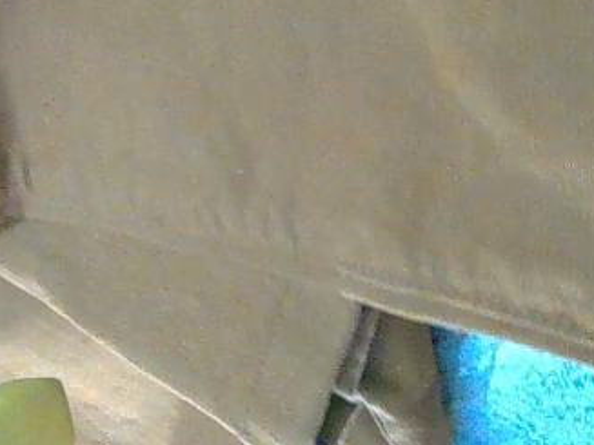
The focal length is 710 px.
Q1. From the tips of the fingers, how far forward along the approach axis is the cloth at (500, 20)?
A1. 5 centimeters

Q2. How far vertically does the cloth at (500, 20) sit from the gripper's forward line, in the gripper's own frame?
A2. up by 4 centimeters

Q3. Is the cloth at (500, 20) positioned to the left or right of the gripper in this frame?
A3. right

